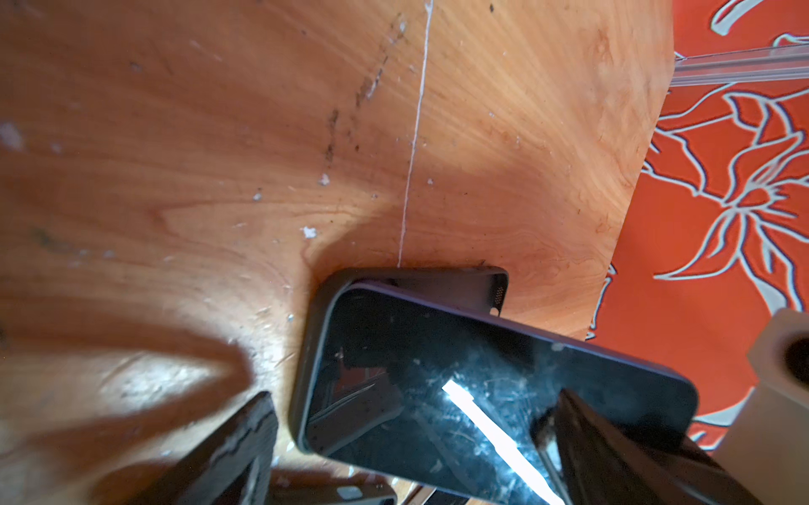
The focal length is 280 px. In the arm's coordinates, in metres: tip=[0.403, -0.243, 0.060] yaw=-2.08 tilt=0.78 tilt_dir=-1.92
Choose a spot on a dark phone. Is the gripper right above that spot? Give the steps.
Dark phone: at (403, 348)
Where the gripper would land: (375, 376)
Offset right in the picture ≈ 0.010 m
Offset up in the picture ≈ 0.009 m
Picture right, in the arm's axes = (cos(yaw), sin(yaw)) = (cos(-2.08), sin(-2.08)) = (-0.487, -0.873)
Picture up, in the arm's axes = (-sin(yaw), cos(yaw)) = (0.873, -0.487)
Move = offset right × picture right + offset up × picture up = 0.010 × (-0.487, -0.873) + 0.009 × (0.873, -0.487) = (0.003, -0.013) m
New position = tip + move = (0.403, -0.243) + (0.003, -0.013) = (0.406, -0.256) m
Length of the move = √(0.003² + (-0.013)²) = 0.013 m
Lined up (within 0.02 m)? 0.013 < 0.02, so yes
